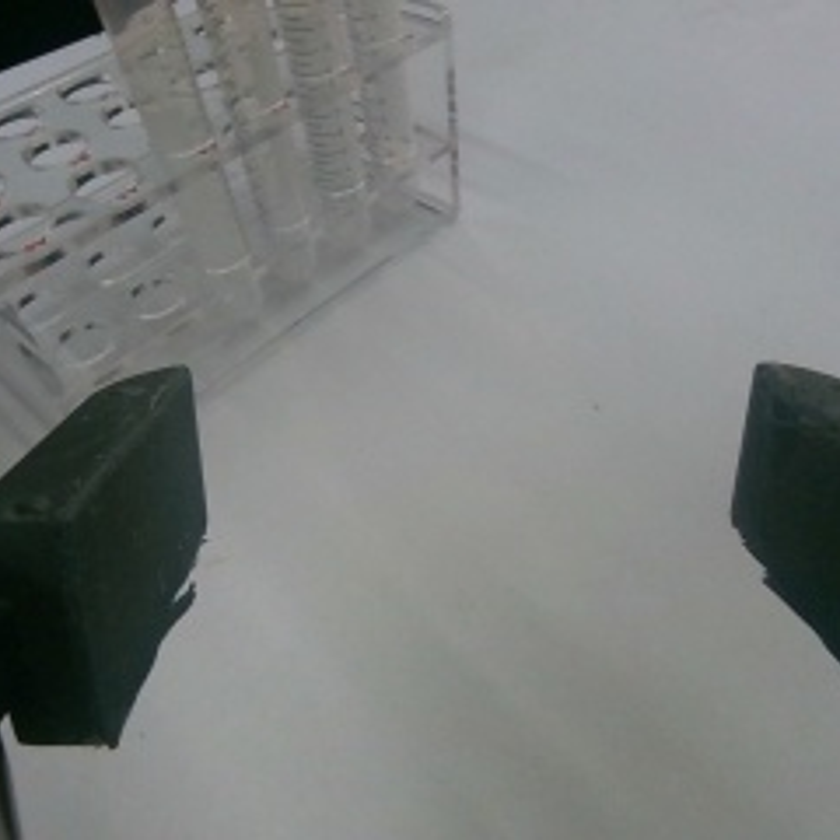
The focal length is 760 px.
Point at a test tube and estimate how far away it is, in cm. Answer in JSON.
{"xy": [201, 197], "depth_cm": 19.9}
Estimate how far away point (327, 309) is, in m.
0.253
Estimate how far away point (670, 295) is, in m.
0.243
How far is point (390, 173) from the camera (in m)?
0.254
